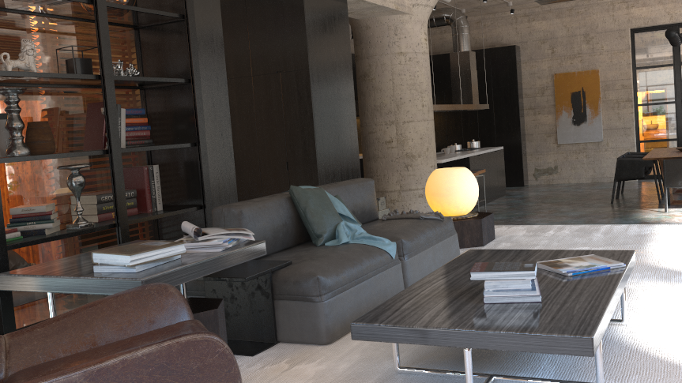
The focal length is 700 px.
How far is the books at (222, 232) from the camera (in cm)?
329.1
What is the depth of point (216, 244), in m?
3.232
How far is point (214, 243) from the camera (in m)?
3.220
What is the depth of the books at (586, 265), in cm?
333.6
